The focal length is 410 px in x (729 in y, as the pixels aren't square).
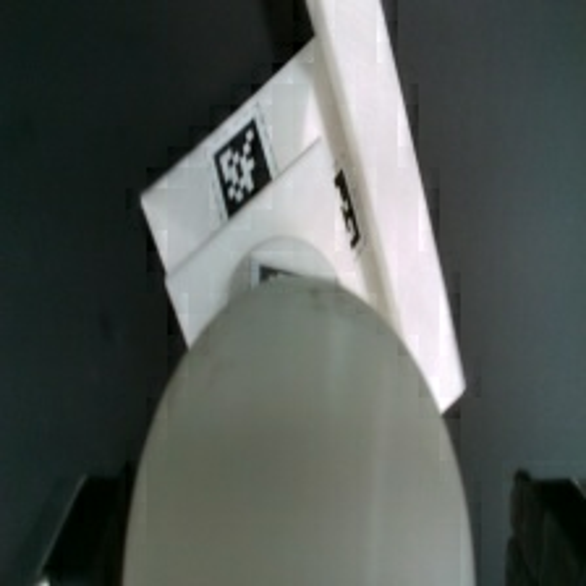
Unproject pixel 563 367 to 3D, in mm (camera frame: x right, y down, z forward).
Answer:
(143, 24, 223)

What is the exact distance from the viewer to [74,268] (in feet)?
0.615

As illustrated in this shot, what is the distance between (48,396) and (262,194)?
13.0cm

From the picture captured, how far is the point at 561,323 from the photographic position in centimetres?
21.9

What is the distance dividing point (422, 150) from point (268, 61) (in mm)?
77

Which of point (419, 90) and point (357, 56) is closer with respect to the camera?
point (357, 56)

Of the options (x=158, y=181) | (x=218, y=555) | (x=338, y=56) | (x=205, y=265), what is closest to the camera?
(x=218, y=555)

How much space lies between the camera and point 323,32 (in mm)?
168

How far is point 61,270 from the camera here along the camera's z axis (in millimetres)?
187

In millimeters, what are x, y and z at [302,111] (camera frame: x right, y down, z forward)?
(2, -43, 177)

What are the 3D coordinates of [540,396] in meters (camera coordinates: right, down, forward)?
(0.131, 0.033, 0.223)

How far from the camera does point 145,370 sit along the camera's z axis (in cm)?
19.7

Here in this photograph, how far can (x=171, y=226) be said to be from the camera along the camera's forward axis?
0.181 m

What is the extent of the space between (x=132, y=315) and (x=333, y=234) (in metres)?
0.107

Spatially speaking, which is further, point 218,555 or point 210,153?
point 210,153

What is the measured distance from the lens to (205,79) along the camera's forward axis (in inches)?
7.19

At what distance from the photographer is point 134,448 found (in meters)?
0.202

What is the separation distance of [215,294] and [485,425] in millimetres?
159

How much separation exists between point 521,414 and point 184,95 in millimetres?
196

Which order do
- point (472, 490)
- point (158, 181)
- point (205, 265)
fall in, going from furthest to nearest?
point (472, 490)
point (158, 181)
point (205, 265)

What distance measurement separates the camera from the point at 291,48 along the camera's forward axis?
18.5cm

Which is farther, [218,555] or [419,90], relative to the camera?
[419,90]

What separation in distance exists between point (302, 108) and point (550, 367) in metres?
0.156
